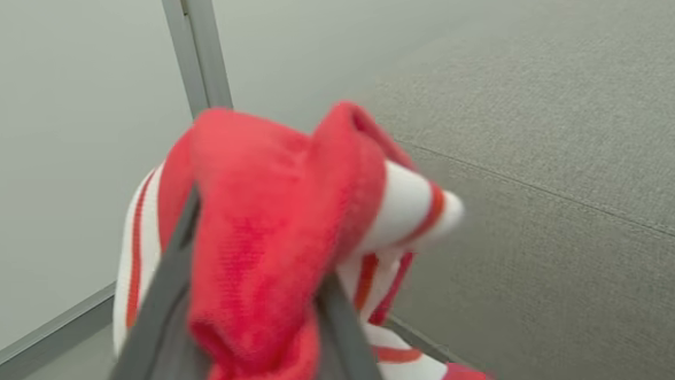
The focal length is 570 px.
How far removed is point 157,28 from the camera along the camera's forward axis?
0.75 m

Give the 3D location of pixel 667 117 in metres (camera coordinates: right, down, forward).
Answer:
(0.267, -0.061, 0.510)

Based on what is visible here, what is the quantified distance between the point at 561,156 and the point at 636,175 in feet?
0.18

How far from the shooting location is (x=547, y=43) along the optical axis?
659 mm

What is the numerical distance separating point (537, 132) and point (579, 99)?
57mm

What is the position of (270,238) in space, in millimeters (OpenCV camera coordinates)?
(-9, 7, 79)

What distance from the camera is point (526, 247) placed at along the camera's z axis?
502 millimetres

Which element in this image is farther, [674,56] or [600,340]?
[674,56]

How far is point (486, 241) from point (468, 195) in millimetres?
42

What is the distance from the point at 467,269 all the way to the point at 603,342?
0.12 metres

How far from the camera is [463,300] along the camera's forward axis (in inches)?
22.39

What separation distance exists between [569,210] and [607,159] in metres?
0.05

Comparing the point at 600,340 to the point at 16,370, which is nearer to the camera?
the point at 600,340

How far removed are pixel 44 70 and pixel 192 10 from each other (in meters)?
0.23

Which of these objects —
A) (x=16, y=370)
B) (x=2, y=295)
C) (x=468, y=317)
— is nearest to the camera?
(x=468, y=317)

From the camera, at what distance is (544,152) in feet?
1.69

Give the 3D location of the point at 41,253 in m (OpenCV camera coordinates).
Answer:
(-0.399, 0.090, 0.722)

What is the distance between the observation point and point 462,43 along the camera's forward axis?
2.326 ft

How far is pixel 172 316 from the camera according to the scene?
2.89 inches

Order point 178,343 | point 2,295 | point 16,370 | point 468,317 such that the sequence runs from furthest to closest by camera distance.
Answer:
point 16,370
point 2,295
point 468,317
point 178,343

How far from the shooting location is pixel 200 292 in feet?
0.24

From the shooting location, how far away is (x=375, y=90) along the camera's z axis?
0.66 metres

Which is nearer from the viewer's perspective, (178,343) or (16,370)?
(178,343)
